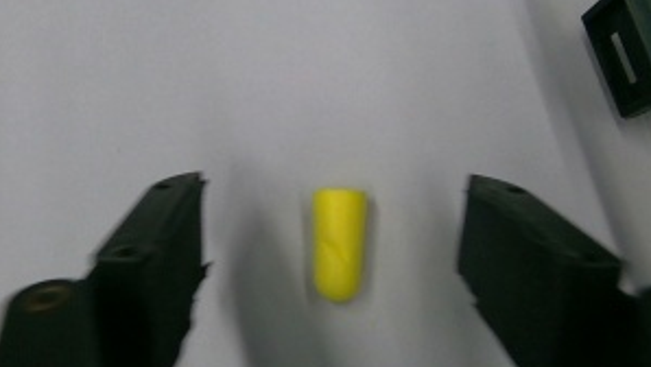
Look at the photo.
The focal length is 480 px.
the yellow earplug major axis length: 1.0 in
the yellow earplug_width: 0.5 in
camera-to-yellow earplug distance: 4.2 in
